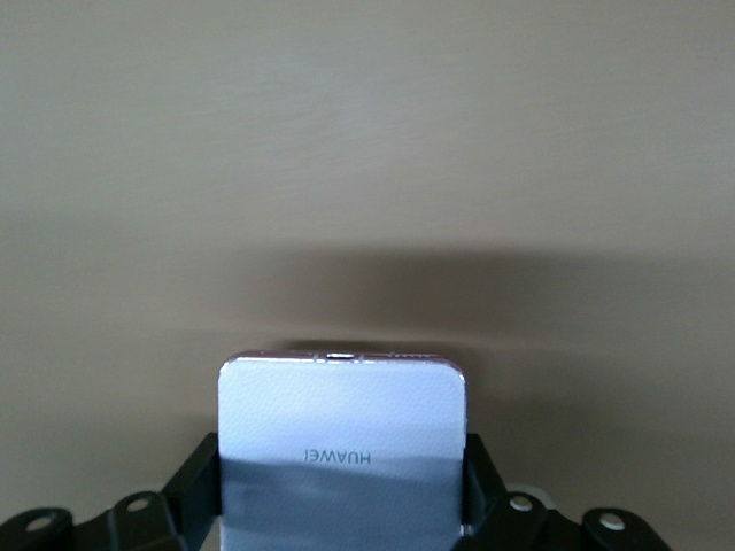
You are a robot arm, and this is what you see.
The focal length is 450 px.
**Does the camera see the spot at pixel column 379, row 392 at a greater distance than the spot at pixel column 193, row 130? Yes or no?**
no

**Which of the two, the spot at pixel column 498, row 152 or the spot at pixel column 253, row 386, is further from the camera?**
the spot at pixel column 498, row 152

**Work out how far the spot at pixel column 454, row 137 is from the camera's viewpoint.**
15.4 cm

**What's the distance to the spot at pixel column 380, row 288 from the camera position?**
16.5 cm

